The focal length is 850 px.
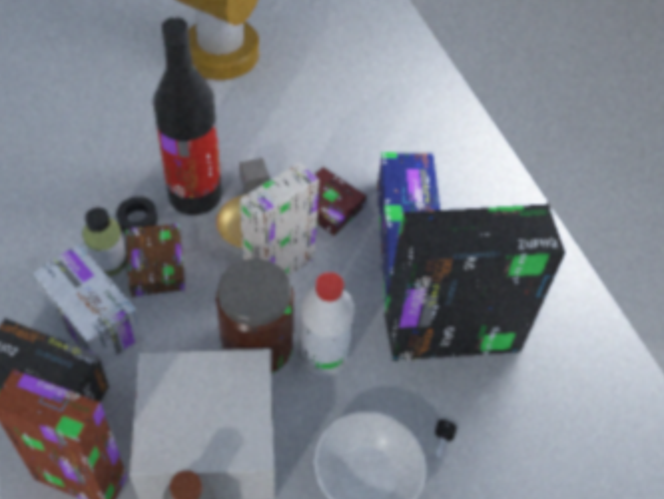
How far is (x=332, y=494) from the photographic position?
3.021ft

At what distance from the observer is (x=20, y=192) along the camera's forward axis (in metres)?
1.156

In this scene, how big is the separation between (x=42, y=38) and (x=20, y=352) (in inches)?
24.86

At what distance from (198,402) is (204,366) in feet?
0.138

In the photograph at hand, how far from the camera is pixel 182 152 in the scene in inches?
41.02

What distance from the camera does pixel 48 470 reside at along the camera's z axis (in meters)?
0.874

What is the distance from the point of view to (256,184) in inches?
45.61

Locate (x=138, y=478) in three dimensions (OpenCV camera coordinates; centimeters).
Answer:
(-19.5, 22.9, 85.9)

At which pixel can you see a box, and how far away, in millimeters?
(471,280), 907 millimeters

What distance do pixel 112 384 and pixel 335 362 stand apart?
26.5 cm

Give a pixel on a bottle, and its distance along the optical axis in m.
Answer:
(104,242), 1.028 m

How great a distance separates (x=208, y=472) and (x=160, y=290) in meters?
0.284

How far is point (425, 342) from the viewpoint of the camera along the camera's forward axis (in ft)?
3.304

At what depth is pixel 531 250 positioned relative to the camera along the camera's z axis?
88.2 centimetres

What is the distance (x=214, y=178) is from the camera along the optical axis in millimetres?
1111

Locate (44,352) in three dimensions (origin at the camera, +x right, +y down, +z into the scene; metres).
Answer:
(-0.319, 0.114, 0.929)
